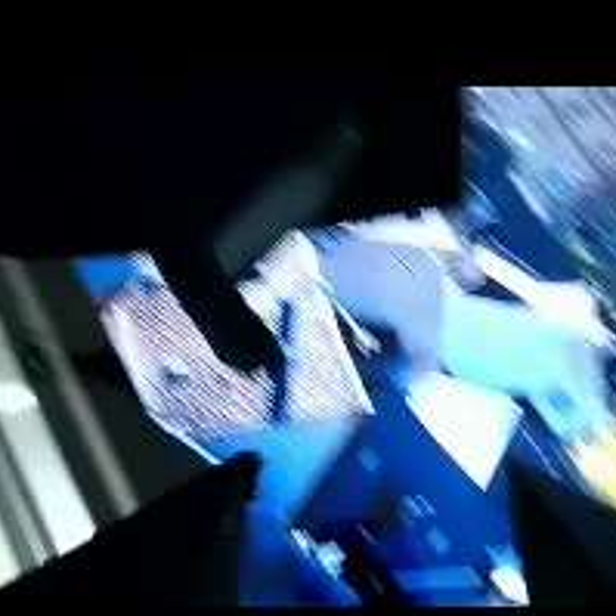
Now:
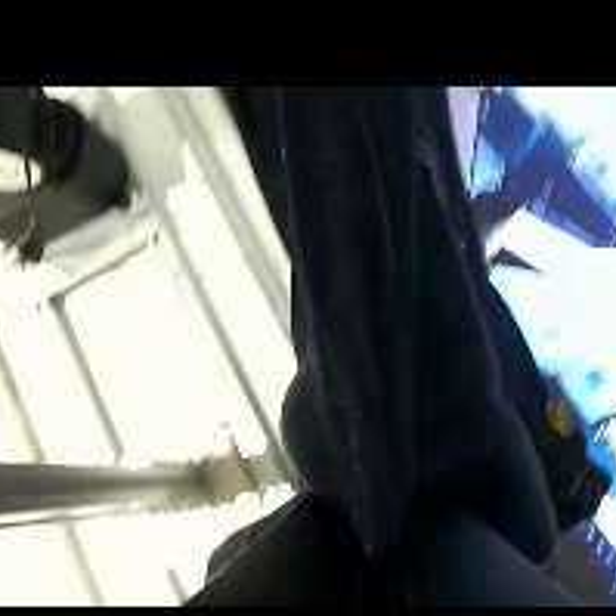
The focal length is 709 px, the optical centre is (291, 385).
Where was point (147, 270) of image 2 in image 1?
out of view
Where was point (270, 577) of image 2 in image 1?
on the gripper
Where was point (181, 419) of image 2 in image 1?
out of view
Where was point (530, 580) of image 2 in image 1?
on the gripper
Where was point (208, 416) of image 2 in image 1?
out of view
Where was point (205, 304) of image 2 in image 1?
out of view
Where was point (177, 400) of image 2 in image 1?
out of view
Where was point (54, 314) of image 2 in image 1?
out of view
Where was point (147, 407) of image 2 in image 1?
out of view
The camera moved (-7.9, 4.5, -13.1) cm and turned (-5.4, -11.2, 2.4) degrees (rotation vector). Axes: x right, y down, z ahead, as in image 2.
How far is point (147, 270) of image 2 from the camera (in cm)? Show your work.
Same point in image 1: out of view, so can't triangulate
Depth: about 64.0 cm
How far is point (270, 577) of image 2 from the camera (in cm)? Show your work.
Same point in image 1: it moves with the camera, so can't triangulate
Depth: about 10.7 cm
